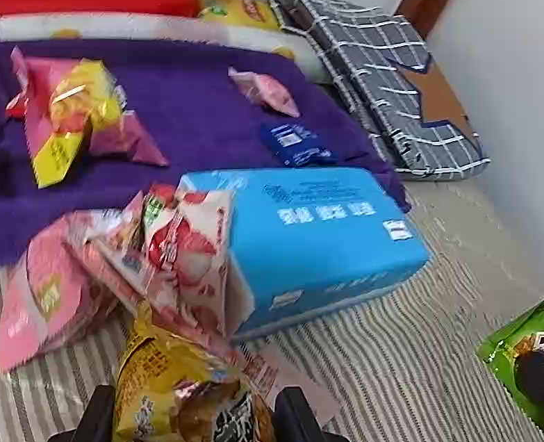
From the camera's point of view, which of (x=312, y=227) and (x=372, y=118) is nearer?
(x=312, y=227)

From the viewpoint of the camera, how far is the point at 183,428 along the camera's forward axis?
8.2 cm

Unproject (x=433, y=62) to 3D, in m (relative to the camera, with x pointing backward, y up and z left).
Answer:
(-0.628, 0.260, -0.268)

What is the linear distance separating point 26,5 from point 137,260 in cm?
33.5

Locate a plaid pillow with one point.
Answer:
(386, 85)

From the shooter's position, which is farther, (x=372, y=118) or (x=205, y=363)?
(x=372, y=118)

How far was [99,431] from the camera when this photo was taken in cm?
8.2

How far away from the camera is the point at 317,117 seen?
16.75 inches

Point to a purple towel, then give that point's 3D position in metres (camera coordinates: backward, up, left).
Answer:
(178,99), at (-0.376, 0.114, 0.082)

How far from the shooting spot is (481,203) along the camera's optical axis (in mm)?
553

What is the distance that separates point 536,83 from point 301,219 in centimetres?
61.1

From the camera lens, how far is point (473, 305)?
1.219ft

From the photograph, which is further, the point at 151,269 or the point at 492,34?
the point at 492,34

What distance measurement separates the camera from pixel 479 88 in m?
0.681

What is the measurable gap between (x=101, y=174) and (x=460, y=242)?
368 mm

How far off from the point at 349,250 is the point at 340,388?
84 millimetres

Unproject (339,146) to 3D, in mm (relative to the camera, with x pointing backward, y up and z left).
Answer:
(-404, 72, -65)

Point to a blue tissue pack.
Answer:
(317, 238)

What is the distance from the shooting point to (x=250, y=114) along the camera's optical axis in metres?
0.402

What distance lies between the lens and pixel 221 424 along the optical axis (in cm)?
8.5
